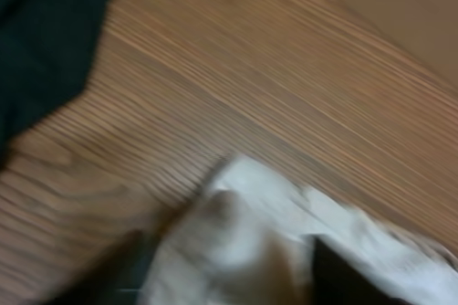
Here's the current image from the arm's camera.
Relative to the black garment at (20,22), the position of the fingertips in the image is lower.
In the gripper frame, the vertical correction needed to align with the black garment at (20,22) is 59 mm up.
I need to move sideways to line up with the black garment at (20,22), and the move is 128 mm left.
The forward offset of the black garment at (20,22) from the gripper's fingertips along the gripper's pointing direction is 122 mm.
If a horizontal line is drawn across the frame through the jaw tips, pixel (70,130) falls above it.
